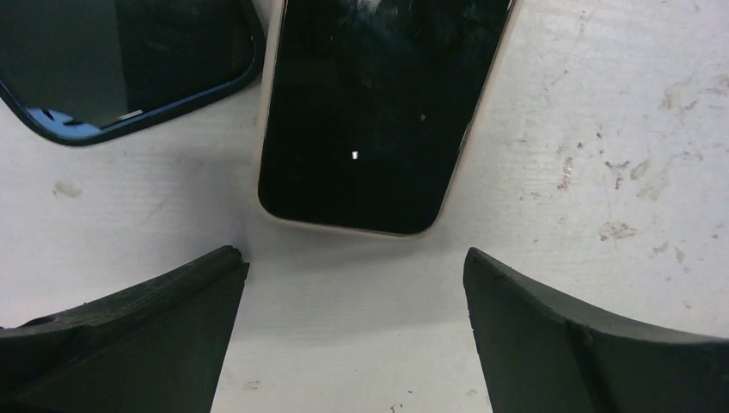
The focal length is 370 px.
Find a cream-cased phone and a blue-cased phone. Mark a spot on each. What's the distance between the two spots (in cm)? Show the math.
Cream-cased phone: at (378, 112), depth ≈ 12.5 cm
Blue-cased phone: at (112, 70), depth ≈ 10.6 cm
Gap in the image plane ≈ 7.8 cm
Depth gap = 12.5 − 10.6 = 1.9 cm
Distance = √(gap in the image plane² + depth gap²) = √(7.8² + 1.9²) = 8.0 cm
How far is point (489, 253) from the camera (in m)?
0.176
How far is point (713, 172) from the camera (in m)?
0.180
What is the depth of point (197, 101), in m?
0.115
